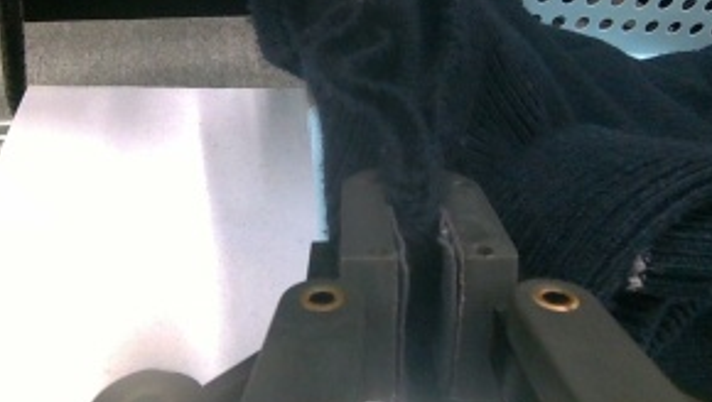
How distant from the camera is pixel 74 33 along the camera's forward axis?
1.296 m

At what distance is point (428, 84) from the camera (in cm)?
11.1

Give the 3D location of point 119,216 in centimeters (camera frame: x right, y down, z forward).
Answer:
(-9.7, 0.6, 21.9)

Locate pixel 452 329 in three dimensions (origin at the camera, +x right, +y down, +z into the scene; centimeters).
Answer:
(1.4, 1.9, 8.0)

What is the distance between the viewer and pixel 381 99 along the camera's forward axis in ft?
0.342

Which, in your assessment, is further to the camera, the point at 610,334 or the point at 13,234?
the point at 13,234

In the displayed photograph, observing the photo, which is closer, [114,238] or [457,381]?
[457,381]

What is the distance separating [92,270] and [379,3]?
15.4 centimetres

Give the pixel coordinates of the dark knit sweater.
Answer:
[597, 170]

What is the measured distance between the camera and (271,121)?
261 millimetres

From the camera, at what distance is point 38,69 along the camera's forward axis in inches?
47.53

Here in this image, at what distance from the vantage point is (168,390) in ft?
0.193

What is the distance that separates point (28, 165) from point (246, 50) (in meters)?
1.147

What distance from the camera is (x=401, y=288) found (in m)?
0.080

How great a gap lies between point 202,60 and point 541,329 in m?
1.314

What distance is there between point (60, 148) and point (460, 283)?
0.218m

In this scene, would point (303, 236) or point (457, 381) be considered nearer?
point (457, 381)

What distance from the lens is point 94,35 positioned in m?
1.296
